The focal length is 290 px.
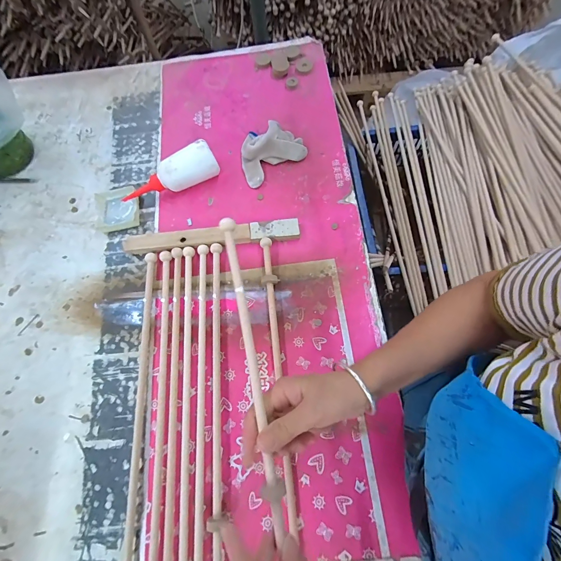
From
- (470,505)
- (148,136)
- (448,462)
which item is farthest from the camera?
(148,136)

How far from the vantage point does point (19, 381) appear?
1.429ft

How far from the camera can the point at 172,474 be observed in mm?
383

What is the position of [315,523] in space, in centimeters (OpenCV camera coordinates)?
(4.3, 30.1, 35.7)

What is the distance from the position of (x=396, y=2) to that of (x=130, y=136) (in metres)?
1.179

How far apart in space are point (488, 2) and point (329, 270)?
1.407 meters

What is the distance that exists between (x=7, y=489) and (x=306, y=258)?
52.8cm

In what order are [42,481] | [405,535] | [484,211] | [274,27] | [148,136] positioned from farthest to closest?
1. [274,27]
2. [484,211]
3. [148,136]
4. [42,481]
5. [405,535]

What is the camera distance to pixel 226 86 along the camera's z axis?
60.2 cm

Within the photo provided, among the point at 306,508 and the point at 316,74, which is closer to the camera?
the point at 306,508

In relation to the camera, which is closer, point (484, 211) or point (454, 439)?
point (454, 439)

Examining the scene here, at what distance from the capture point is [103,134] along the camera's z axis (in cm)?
58.4

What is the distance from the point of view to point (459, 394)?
26.2 centimetres

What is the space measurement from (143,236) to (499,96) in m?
0.961

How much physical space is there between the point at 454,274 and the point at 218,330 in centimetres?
58.6

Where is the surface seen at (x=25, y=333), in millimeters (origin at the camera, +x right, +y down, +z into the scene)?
(-405, 84, 459)

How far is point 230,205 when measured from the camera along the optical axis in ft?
1.702

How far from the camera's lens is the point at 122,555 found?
357 mm

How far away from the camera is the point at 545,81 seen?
79.6 cm

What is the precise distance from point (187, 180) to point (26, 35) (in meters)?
0.987

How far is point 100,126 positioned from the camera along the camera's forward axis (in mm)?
591

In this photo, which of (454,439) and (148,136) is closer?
(454,439)

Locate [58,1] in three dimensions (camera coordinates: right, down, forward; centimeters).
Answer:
(-65.8, -82.7, 85.5)
